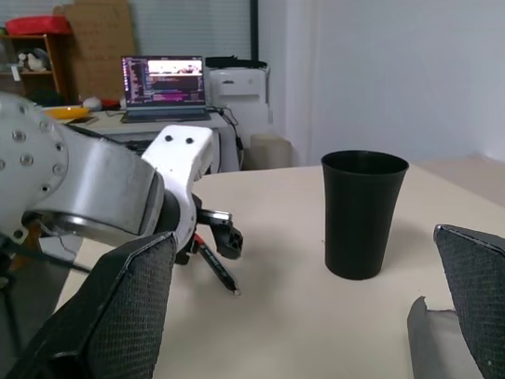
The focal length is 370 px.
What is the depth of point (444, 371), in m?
0.224
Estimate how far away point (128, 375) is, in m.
0.068
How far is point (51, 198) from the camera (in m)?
0.183
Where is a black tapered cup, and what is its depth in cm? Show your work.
Location: (348, 232)
Edges: (365, 151), (365, 278)
Apparent size = 278 - 151 = 127 px
Physical size: about 12.9 cm
Depth = focal length * physical size / apparent size = 370 * 12.9 / 127 = 37.6 cm
